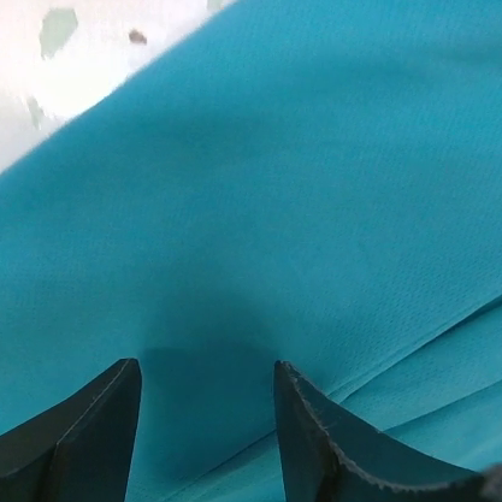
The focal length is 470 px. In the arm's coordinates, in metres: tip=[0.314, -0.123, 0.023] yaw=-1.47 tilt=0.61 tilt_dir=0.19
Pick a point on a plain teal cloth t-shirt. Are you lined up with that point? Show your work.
Plain teal cloth t-shirt: pixel (356, 192)
Going straight down, the gripper lands at: (208, 361)
Offset right in the picture ≈ 0.045 m
Offset up in the picture ≈ 0.055 m
Picture right, in the arm's axes = (cos(yaw), sin(yaw)) = (cos(-1.47), sin(-1.47)) = (0.101, -0.995)
Picture up, in the arm's axes = (-sin(yaw), cos(yaw)) = (0.995, 0.101)
Move = offset right · picture right + offset up · picture up = 0.045 · (0.101, -0.995) + 0.055 · (0.995, 0.101) = (0.059, -0.039) m
New position = tip + move = (0.314, -0.123) + (0.059, -0.039) = (0.373, -0.162) m
Distance to move = √(0.059² + (-0.039)²) = 0.071 m
Lined up (within 0.02 m)? 0.071 ≥ 0.02, so no
